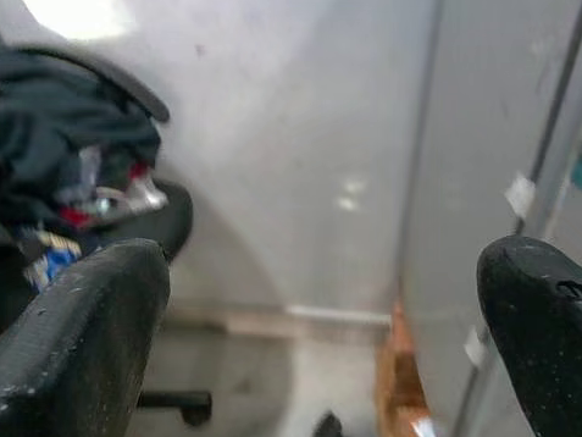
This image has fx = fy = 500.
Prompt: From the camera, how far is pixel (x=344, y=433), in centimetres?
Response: 97.9 centimetres

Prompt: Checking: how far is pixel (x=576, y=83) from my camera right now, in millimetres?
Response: 382 millimetres

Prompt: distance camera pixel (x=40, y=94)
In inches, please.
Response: 29.7 inches

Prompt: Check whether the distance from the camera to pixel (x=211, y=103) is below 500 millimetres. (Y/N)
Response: N

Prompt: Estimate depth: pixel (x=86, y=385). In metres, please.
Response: 0.065 metres

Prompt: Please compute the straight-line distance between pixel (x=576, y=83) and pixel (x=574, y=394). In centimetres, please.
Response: 38.2 centimetres

